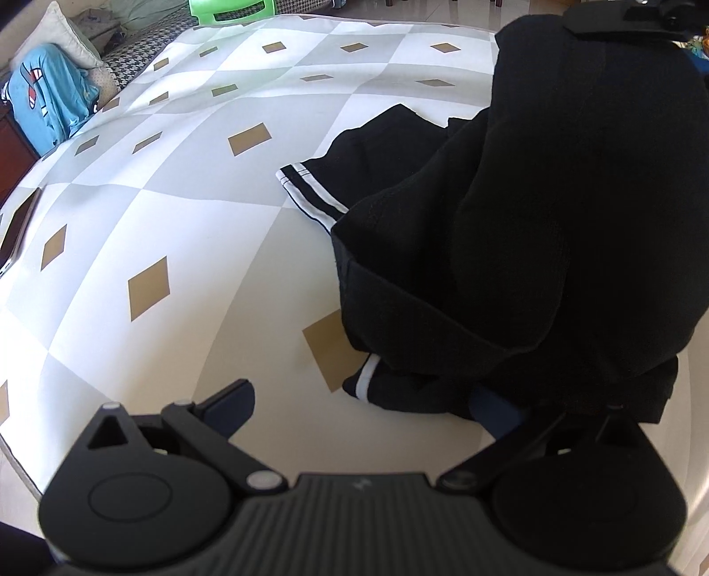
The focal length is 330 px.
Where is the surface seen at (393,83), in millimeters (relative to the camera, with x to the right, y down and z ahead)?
(39, -274, 342)

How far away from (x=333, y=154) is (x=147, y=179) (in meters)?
0.203

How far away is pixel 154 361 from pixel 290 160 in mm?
202

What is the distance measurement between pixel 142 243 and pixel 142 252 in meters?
0.011

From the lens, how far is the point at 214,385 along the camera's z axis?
18.3cm

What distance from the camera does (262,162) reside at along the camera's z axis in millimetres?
275

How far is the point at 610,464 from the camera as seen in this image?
0.052 m

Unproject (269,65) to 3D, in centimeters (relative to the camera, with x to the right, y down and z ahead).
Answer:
(-16.9, -44.0, 47.1)

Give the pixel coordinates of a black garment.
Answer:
(553, 212)

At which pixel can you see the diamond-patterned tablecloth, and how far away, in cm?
(177,186), 27.0 cm

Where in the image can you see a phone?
(17, 231)

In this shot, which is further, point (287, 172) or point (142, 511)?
point (287, 172)

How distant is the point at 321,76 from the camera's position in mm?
396

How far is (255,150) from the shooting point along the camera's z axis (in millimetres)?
286

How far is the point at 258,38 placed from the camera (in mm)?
510

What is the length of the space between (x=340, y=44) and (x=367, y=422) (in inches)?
25.86

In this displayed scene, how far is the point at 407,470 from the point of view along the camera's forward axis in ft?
0.501

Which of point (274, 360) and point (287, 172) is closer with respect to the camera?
point (274, 360)

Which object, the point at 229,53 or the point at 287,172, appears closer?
the point at 287,172

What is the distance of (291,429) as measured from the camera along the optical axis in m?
0.168
